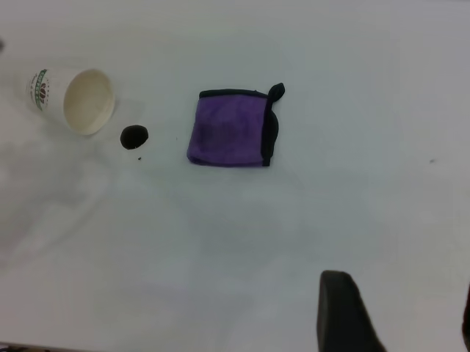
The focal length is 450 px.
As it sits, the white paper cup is 0.09 metres tall.
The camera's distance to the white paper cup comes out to 0.61 metres.
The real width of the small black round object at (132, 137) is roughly 0.04 metres.
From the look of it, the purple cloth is 0.60 metres from the camera.
